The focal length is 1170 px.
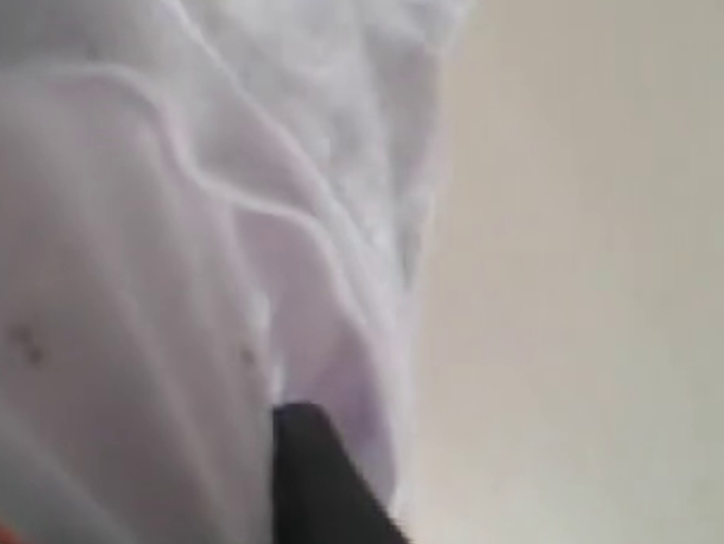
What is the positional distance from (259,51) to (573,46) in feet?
0.211

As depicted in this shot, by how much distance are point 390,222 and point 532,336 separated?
0.045 meters

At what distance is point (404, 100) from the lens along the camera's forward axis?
0.722ft

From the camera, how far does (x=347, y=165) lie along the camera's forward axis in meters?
0.219

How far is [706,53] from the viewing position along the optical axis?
0.244 metres

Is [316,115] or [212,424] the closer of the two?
[212,424]

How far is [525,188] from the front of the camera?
0.237 metres

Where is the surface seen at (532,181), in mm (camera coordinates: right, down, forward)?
(34, -18, 237)

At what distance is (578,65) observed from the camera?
232 millimetres

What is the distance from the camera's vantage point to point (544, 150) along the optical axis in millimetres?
236

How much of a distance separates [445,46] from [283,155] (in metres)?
0.038

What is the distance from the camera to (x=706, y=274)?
26.5 centimetres

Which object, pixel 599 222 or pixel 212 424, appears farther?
pixel 599 222

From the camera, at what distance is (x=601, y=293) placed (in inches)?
10.03

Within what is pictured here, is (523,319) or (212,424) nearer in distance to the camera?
(212,424)

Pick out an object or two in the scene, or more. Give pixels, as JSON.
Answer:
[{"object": "shirt", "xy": [24, 169]}]

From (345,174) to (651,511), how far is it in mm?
117

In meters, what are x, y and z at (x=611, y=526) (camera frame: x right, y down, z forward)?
(0.055, 0.057, 0.279)
